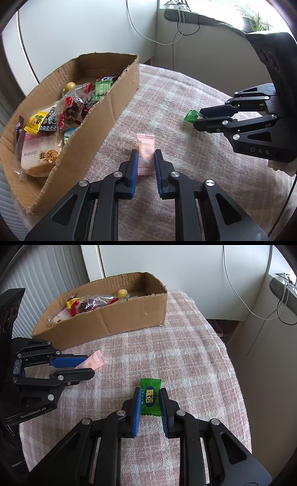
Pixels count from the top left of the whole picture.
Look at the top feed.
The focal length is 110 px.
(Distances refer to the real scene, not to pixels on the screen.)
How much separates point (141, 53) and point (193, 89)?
40.1 cm

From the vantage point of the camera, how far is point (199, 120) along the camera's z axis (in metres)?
0.137

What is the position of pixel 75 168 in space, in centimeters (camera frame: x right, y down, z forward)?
(-6.6, 4.2, 8.5)

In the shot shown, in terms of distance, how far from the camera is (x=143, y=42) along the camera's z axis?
441 millimetres

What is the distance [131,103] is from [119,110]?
0.037 metres

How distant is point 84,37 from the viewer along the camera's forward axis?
194 mm

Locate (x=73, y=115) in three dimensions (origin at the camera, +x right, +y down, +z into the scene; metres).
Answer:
(-0.081, -0.009, 0.108)

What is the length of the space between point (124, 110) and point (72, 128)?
8.5 centimetres

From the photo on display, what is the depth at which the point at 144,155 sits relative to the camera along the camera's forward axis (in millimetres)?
120

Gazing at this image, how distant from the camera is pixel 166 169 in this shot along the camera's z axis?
0.279 ft

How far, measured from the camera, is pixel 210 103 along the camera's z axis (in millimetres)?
191

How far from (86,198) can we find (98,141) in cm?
7.6

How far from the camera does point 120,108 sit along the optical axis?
157 millimetres

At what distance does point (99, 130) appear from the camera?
115 mm

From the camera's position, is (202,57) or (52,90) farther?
(202,57)

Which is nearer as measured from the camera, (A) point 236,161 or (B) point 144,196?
(B) point 144,196

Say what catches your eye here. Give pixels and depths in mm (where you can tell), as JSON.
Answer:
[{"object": "window ledge", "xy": [204, 20]}, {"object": "green packet", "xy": [192, 115], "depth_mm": 155}, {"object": "pink candy packet", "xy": [145, 154], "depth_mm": 121}, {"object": "pink checked cloth", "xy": [178, 103], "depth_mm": 186}, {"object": "cardboard box", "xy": [104, 118], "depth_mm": 118}]

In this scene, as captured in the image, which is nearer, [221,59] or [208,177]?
[208,177]
